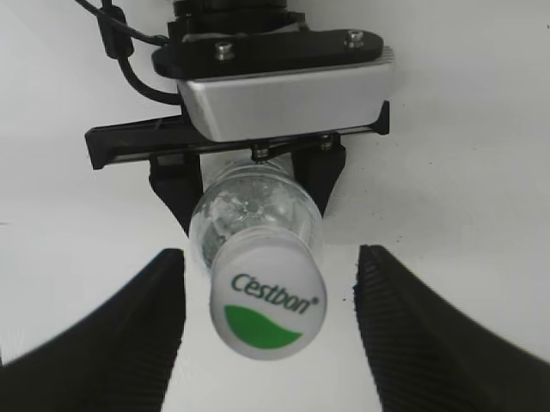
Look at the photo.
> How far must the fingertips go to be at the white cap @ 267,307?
about 0.6 in
